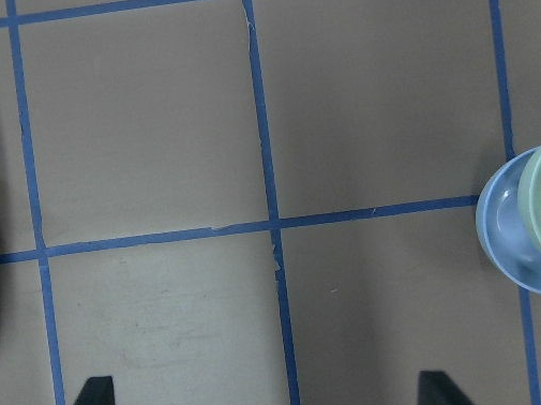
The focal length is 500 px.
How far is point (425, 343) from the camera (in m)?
0.498
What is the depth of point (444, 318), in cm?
49.7
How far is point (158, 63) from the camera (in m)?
0.501
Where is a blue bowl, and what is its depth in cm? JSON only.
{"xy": [508, 246], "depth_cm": 45.3}
